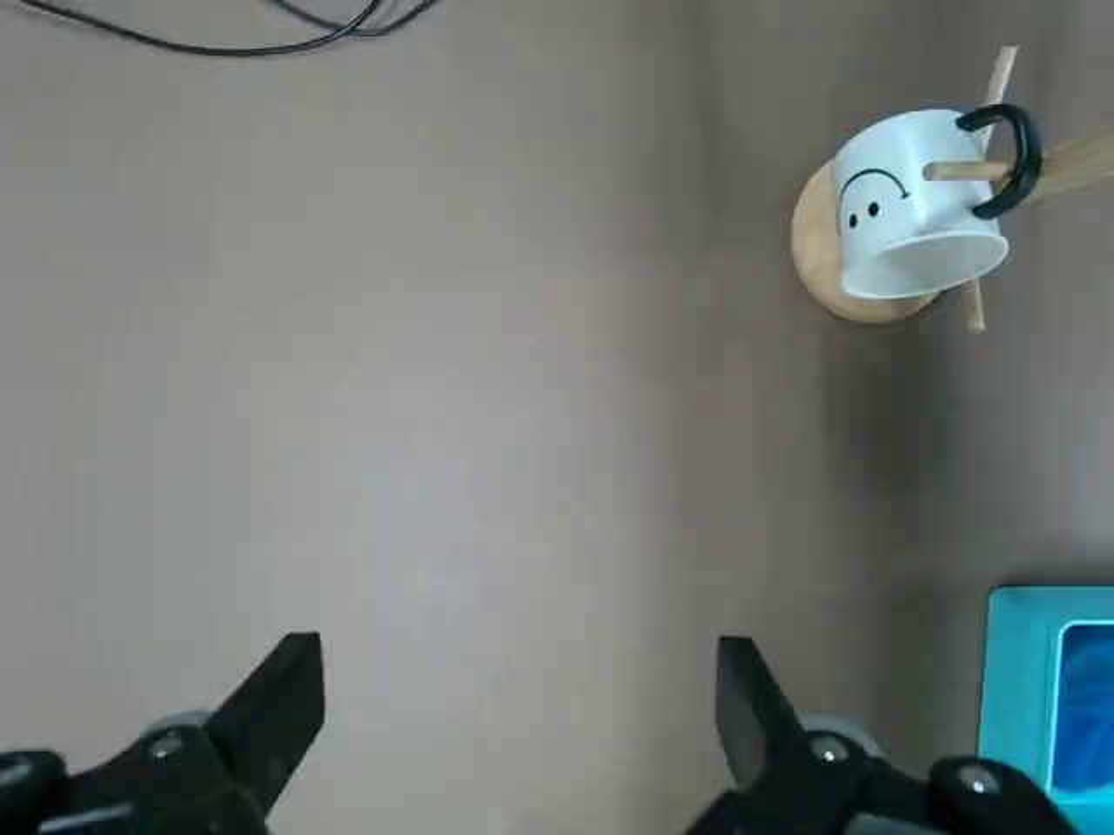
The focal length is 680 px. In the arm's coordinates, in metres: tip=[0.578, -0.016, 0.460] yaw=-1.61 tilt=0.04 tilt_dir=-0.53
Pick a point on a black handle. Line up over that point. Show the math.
Black handle: pixel (1027, 138)
Going straight down, the gripper lands at: (549, 438)
Error right in the image ≈ 0.262 m
Error up in the image ≈ 0.185 m
Image right, in the arm's axes = (cos(yaw), sin(yaw)) = (cos(-1.61), sin(-1.61)) = (-0.039, -0.999)
Image up, in the arm's axes = (-sin(yaw), cos(yaw)) = (0.999, -0.039)
Move = error right × image right + error up × image up = 0.262 × (-0.039, -0.999) + 0.185 × (0.999, -0.039) = (0.175, -0.269) m
New position = tip + move = (0.578, -0.016) + (0.175, -0.269) = (0.753, -0.285) m
Distance to move = √(0.175² + (-0.269)²) = 0.321 m
Lined up to begin with (within 0.02 m)? 0.321 ≥ 0.02, so no
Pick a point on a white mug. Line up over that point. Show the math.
White mug: pixel (918, 235)
Going straight down, the gripper lands at: (549, 438)
Error right in the image ≈ 0.215 m
Error up in the image ≈ 0.139 m
Image right, in the arm's axes = (cos(yaw), sin(yaw)) = (cos(-1.61), sin(-1.61)) = (-0.039, -0.999)
Image up, in the arm's axes = (-sin(yaw), cos(yaw)) = (0.999, -0.039)
Move = error right × image right + error up × image up = 0.215 × (-0.039, -0.999) + 0.139 × (0.999, -0.039) = (0.130, -0.220) m
New position = tip + move = (0.578, -0.016) + (0.130, -0.220) = (0.708, -0.236) m
Distance to move = √(0.130² + (-0.220)²) = 0.256 m
Lined up to begin with (within 0.02 m)? 0.256 ≥ 0.02, so no
